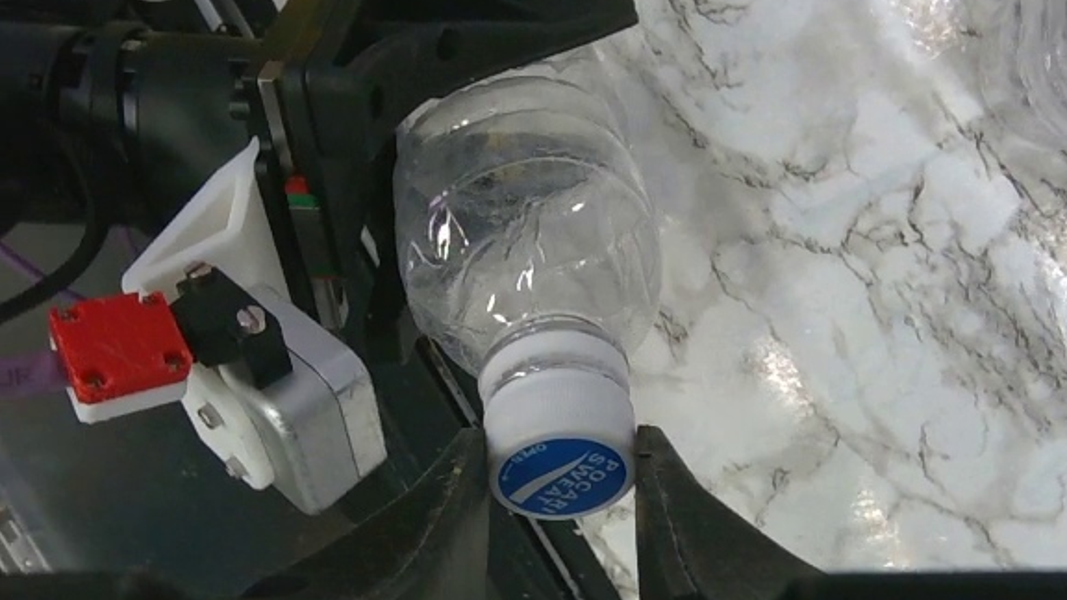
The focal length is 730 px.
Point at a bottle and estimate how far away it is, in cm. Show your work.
Position in the image: (527, 230)
Endpoints: (433, 336), (658, 251)
Span in pixels = √((658 − 433)² + (336 − 251)²) = 241 px
Physical span ≈ 6.0 cm
Distance from the camera = focal length × physical span ÷ span in pixels = 730 × 6.0 ÷ 241 = 18.2 cm
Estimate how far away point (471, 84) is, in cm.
19.9
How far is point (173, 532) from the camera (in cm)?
58.0
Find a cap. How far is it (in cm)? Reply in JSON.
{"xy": [560, 421], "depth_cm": 13.2}
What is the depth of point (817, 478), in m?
0.363
